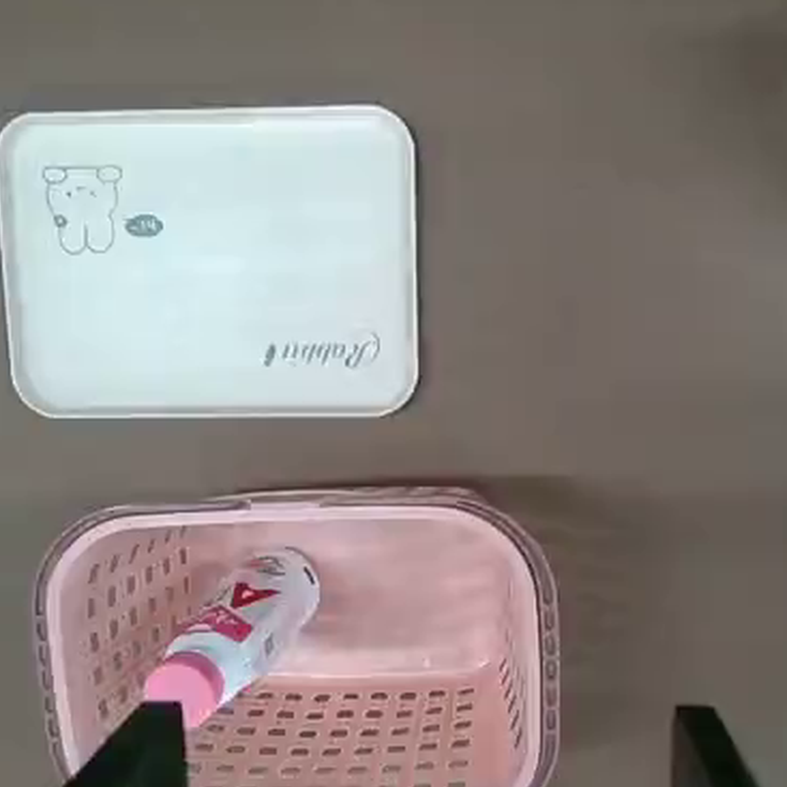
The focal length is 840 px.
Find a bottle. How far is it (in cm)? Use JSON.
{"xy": [228, 648], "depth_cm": 47.7}
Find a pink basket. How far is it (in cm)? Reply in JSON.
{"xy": [410, 708], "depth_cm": 60.7}
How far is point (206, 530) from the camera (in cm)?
63.4
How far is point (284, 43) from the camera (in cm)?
59.0
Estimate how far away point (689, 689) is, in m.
0.642
